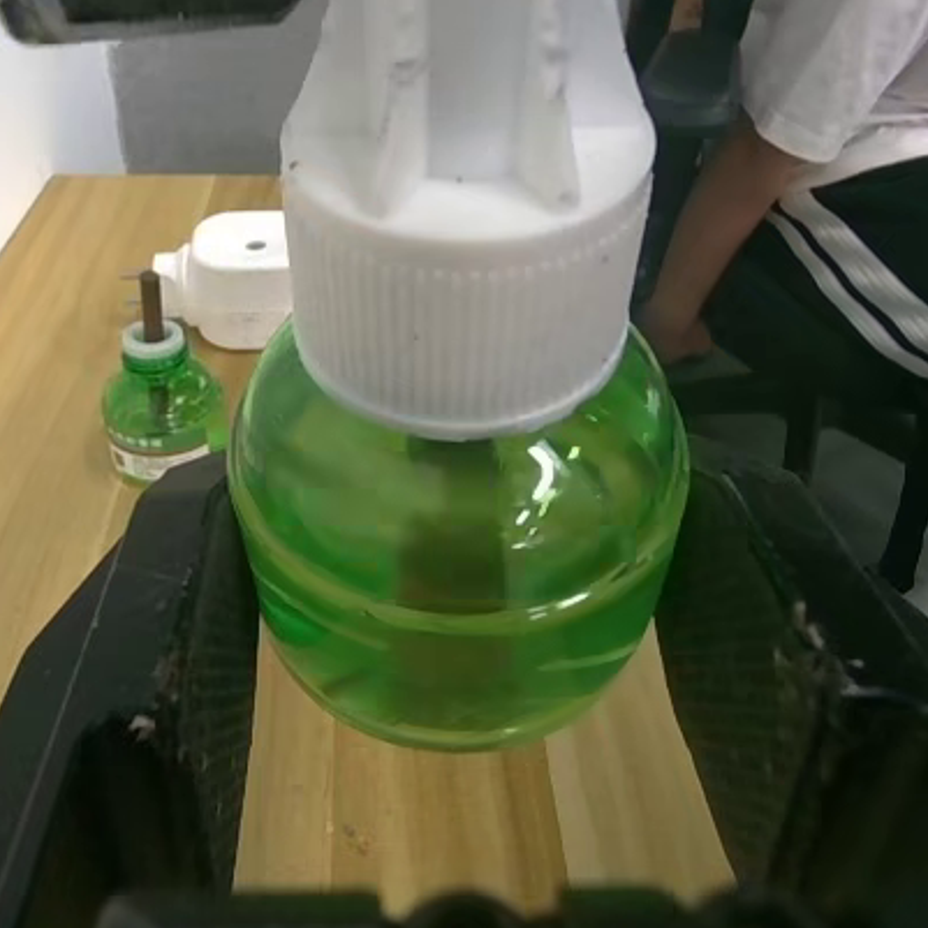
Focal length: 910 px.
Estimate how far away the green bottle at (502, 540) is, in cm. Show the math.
True size ≈ 3.6 cm
Opposite edges: (244, 533), (672, 545)
Size in pixels = √((672 − 244)² + (545 − 533)²) = 428 px
Depth = focal length × true size / size in pixels = 910 × 3.6 / 428 = 7.7 cm
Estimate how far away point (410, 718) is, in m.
0.080
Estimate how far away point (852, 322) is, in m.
0.811
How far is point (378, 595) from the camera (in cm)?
7.2
